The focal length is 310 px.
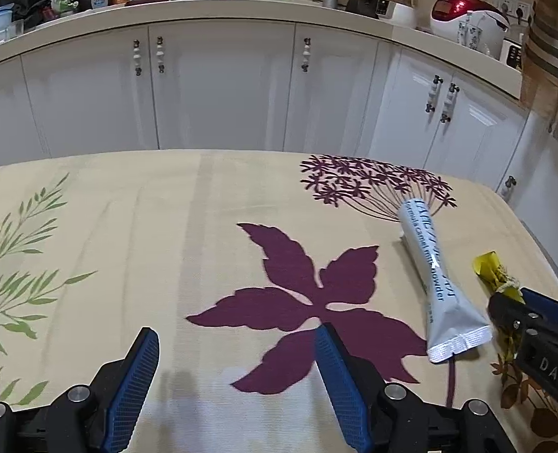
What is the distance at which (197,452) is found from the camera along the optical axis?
0.097 meters

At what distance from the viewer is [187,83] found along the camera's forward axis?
839mm

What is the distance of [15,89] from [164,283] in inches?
40.85

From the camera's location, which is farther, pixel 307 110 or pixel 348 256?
pixel 307 110

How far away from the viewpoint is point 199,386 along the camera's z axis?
0.396 feet

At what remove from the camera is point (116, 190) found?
0.225 m

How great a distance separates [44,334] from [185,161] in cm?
19.1

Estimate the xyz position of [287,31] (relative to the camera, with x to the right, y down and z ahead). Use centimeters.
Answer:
(4.8, -59.9, 79.7)

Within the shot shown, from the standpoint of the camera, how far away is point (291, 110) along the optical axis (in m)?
0.987

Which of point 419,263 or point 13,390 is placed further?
point 419,263

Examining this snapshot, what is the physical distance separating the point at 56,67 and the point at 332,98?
2.984 feet

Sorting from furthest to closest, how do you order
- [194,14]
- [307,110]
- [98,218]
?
1. [307,110]
2. [194,14]
3. [98,218]

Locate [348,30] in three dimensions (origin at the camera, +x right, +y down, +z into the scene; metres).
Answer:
(0.243, -0.631, 0.820)

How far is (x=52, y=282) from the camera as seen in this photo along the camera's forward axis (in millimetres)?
149

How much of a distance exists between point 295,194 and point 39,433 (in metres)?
0.224

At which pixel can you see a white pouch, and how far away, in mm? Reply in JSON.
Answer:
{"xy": [438, 288], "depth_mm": 154}

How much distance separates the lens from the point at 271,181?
0.831 ft

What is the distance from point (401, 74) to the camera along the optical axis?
868 millimetres
